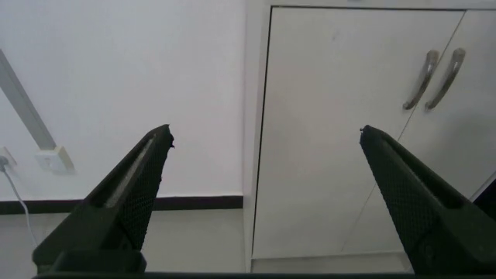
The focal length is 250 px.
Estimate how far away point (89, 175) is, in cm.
68.8
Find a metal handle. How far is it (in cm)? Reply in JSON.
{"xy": [432, 54], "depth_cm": 29.1}
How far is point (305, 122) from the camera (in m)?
0.339
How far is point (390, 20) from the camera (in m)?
0.267
